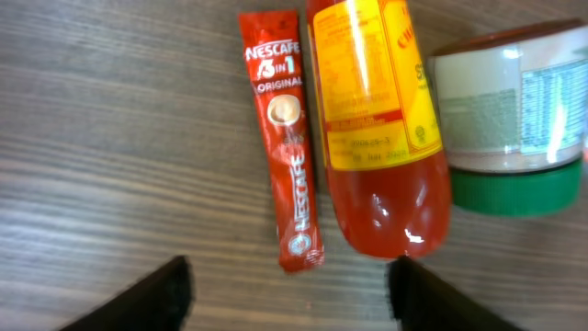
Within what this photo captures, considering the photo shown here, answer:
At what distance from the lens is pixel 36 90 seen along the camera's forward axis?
152 mm

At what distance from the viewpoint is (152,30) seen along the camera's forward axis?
152 millimetres

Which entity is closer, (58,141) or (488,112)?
(488,112)

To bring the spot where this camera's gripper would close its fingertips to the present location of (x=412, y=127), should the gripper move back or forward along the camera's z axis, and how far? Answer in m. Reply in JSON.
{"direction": "forward", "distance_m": 0.030}

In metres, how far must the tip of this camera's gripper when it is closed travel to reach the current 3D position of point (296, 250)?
0.09

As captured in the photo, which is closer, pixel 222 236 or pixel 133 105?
pixel 133 105

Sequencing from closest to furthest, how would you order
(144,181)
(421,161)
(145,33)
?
(421,161)
(145,33)
(144,181)

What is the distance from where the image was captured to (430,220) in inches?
5.16

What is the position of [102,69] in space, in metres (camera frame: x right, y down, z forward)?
(-0.100, -0.050, 0.154)

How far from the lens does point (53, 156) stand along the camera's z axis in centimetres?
16.2

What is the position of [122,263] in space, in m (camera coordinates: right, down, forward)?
(-0.108, 0.061, 0.185)

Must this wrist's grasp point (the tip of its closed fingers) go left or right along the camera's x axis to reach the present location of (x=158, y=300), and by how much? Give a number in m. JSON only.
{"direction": "left", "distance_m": 0.033}

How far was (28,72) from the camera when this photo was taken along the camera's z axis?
14.9cm

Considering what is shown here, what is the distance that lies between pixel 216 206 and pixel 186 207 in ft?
0.06

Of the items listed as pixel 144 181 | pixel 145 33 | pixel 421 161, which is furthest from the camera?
pixel 144 181

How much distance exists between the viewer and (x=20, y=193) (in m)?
0.17

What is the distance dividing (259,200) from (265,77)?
76 millimetres

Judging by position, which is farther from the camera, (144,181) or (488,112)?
(144,181)

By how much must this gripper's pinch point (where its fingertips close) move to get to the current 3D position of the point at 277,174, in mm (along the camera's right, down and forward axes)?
(-8, -29, 72)

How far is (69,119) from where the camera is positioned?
15.8 centimetres

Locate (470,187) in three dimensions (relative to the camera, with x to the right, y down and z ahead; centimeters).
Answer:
(8.7, 1.0, 14.6)

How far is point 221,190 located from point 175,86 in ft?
0.21

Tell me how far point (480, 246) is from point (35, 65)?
0.998ft

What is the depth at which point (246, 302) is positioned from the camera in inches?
8.15

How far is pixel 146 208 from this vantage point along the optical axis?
178mm

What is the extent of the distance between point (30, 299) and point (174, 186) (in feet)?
0.39
